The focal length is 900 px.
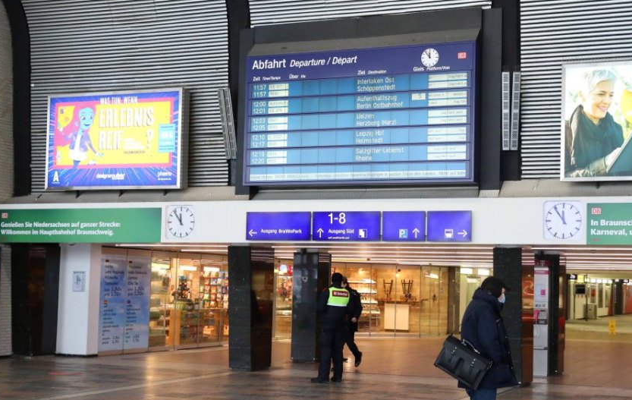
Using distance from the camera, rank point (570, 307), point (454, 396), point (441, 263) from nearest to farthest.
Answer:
point (454, 396) → point (441, 263) → point (570, 307)

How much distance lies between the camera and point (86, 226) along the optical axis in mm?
16752

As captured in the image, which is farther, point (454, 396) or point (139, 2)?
point (139, 2)

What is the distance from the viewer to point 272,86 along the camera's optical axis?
601 inches

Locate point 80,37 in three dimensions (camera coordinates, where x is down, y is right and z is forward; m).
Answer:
(-3.04, -4.41, 17.25)

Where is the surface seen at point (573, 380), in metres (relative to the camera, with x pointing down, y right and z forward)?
(3.15, 4.49, 15.36)

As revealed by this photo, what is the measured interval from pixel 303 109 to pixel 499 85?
325cm

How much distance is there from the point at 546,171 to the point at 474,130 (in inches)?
52.6

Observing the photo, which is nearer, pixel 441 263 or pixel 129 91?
pixel 129 91

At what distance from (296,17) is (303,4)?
0.27 m

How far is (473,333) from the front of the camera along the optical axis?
7358 millimetres

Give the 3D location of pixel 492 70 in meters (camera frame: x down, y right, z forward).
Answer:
(-2.05, 2.81, 14.25)

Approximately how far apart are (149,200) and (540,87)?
7.19 m

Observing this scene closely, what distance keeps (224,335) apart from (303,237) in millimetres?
8711

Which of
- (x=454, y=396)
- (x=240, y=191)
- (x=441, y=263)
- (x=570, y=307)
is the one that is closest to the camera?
(x=454, y=396)

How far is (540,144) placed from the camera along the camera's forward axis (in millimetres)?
14061

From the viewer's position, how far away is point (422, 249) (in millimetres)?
17265

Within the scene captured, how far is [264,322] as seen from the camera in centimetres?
1643

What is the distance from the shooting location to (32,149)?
17910 mm

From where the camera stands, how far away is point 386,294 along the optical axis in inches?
1064

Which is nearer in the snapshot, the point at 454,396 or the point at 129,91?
the point at 454,396

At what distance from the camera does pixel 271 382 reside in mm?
14084

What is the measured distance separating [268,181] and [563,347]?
659cm
